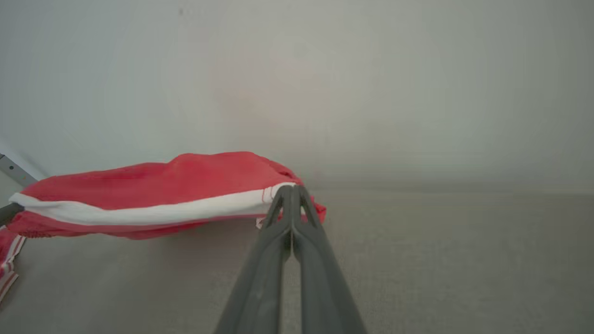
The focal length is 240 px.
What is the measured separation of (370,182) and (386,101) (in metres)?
0.172

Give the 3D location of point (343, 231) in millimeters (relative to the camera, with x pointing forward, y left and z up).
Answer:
(283, -56, -79)

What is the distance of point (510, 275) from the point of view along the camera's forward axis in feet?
0.690

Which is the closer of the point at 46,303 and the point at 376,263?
the point at 376,263

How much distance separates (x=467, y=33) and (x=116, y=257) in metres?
0.532

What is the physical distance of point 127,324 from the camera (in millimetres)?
244

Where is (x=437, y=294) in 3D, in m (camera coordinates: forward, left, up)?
(0.211, -0.130, -0.118)

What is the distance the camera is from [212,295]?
251 millimetres

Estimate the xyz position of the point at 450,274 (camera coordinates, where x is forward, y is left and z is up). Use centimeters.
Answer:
(22.2, -14.9, -10.5)

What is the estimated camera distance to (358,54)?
12.02 inches

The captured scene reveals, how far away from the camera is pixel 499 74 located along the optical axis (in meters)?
0.275

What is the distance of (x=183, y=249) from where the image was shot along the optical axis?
306 millimetres

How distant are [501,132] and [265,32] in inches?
14.20

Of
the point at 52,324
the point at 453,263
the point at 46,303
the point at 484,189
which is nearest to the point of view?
the point at 453,263

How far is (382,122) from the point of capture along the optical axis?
36.2 centimetres

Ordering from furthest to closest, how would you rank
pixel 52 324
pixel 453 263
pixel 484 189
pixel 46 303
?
1. pixel 484 189
2. pixel 46 303
3. pixel 52 324
4. pixel 453 263

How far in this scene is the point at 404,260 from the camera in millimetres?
242

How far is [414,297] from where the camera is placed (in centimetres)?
21.2

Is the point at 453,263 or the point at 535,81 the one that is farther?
the point at 535,81

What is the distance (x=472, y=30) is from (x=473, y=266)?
10.11 inches

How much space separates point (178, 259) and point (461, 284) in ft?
1.043

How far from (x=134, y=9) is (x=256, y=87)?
0.213 m

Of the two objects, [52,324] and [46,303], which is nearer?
[52,324]
